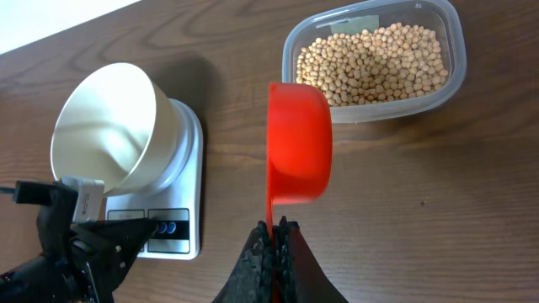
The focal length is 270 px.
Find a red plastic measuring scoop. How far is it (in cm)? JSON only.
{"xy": [298, 168], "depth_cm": 9.3}
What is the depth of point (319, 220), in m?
0.30
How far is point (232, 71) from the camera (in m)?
0.40
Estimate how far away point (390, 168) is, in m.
0.29
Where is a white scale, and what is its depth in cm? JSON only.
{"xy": [167, 201], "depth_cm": 35.5}
